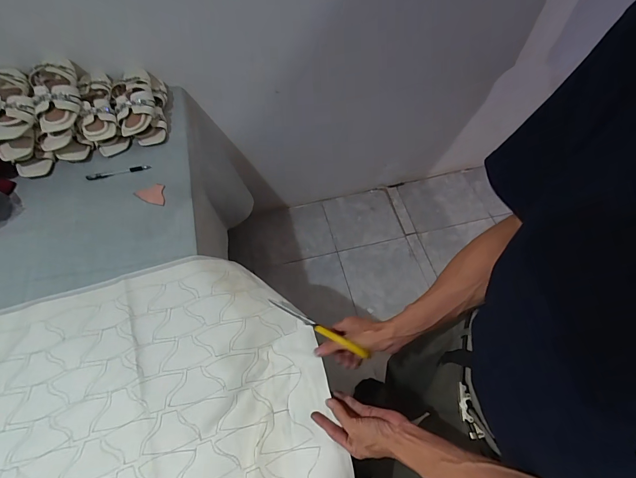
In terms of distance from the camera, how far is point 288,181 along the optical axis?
5.204 feet

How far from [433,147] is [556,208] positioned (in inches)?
57.62

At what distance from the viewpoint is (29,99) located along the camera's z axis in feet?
2.660

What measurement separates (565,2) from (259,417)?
62.37 inches

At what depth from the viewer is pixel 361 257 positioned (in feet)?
5.269

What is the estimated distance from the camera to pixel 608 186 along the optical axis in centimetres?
33.0

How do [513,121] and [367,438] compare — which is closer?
[367,438]

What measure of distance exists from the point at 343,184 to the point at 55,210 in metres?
1.210

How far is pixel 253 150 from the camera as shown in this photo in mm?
1330

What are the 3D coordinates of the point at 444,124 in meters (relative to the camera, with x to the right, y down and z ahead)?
(0.606, -0.546, 1.603)

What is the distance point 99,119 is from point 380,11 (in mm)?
732

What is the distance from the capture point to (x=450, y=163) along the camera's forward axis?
72.50 inches

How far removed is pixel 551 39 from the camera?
1.278 m

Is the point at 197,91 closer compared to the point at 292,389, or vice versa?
the point at 292,389

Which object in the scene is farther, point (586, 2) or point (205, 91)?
point (586, 2)

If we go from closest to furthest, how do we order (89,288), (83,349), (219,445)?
(219,445) → (83,349) → (89,288)

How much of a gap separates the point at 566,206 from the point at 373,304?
3.852 feet

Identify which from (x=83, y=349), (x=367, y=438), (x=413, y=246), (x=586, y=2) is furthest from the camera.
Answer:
(x=413, y=246)

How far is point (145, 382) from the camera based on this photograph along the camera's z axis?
0.609m

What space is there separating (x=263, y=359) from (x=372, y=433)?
23.9cm

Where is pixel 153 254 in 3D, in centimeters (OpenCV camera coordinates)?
(-36.9, 3.4, 75.0)

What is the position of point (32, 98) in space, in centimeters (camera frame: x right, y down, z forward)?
(-69.7, -34.3, 81.5)

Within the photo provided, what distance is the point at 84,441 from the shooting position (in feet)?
1.869
